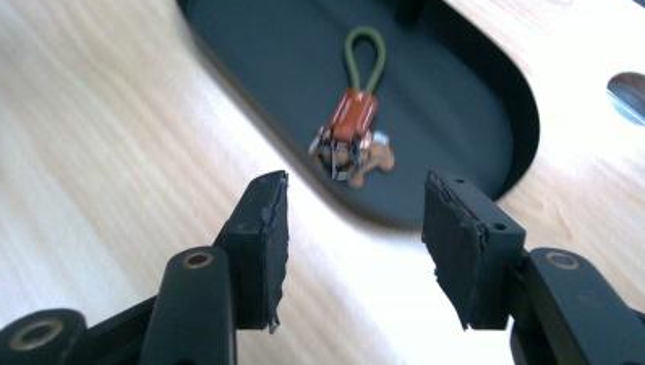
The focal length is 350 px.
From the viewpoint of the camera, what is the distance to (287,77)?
26.2 cm

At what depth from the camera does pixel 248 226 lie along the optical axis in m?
0.074

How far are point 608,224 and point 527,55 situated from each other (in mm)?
139

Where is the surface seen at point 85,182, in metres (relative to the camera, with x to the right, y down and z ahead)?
(-0.157, 0.000, 0.233)

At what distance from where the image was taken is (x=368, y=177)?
23.7cm

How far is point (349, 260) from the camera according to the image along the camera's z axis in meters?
0.220

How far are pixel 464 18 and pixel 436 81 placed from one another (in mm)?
47

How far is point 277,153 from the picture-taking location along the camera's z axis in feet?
0.796

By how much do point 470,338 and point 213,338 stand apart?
0.200m

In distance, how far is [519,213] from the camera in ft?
0.764

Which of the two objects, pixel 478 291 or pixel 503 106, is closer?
pixel 478 291

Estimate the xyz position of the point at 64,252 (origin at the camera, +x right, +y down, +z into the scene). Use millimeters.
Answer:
(-160, 43, 219)

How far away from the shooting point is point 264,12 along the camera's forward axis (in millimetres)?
282

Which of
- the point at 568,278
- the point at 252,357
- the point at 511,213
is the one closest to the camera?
the point at 568,278

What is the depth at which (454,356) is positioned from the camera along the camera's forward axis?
20.4 cm

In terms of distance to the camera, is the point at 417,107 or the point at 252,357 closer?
the point at 252,357

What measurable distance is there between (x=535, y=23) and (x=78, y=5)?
37.2cm

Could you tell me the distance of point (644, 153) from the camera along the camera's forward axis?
0.250m

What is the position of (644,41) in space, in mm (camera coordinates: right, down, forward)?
(264, -116, 282)

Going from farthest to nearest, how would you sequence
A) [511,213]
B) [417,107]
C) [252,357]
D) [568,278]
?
[417,107]
[511,213]
[252,357]
[568,278]

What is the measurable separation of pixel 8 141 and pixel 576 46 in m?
0.429

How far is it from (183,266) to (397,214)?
0.178 meters
